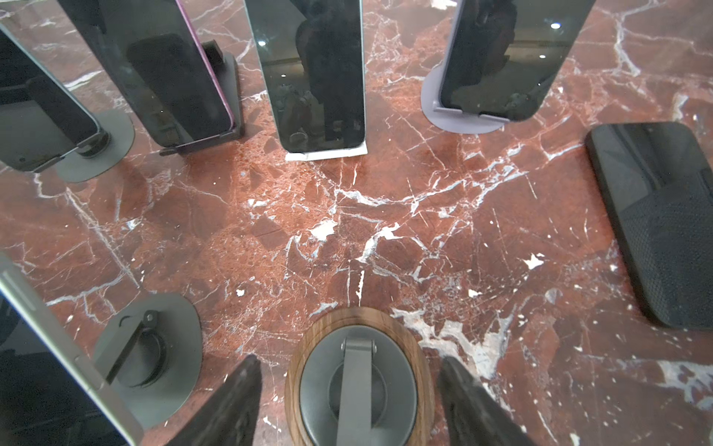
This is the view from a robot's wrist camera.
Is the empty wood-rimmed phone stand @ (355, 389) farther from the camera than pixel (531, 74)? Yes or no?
no
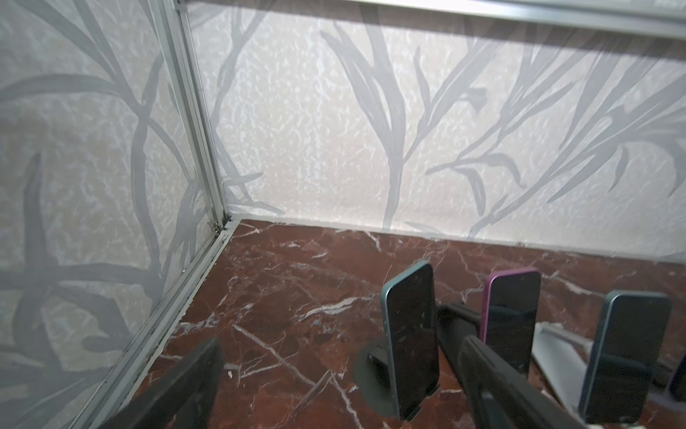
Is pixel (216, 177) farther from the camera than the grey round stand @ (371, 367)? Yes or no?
yes
